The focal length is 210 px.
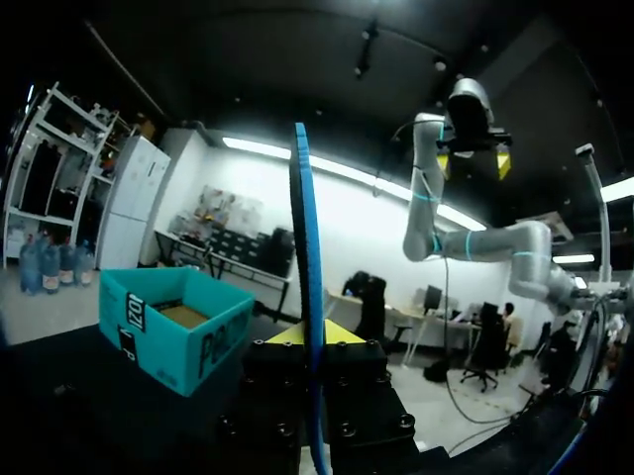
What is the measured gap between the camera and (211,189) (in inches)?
130.38

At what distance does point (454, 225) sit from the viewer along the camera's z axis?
3.413 meters

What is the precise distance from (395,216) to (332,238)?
1.179 m

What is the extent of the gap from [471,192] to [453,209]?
834 millimetres

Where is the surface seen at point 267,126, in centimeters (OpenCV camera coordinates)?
(-82.8, -194.3, 302.9)

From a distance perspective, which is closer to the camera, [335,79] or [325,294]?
[335,79]

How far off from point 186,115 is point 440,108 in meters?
3.997

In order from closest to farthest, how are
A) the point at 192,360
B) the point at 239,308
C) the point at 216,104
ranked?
the point at 192,360, the point at 239,308, the point at 216,104

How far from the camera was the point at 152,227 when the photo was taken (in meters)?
2.568

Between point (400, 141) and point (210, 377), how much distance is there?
12.053 feet

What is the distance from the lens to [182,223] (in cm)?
306.3

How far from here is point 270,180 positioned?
3.379m

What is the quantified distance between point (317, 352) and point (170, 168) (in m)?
3.766

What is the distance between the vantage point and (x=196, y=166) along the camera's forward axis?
3280 millimetres

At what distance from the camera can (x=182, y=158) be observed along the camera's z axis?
9.149 feet

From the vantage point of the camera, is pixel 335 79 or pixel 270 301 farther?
pixel 270 301

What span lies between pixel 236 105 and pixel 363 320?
396.1cm

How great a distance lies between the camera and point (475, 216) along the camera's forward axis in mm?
3063

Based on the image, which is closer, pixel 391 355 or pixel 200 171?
pixel 391 355

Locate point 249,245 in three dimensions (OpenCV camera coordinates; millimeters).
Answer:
(-956, 43, 2813)

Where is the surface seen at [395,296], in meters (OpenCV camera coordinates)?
(1.297, 0.892, 3.240)

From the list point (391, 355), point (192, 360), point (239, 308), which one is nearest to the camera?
point (192, 360)

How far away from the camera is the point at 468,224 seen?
312.8cm
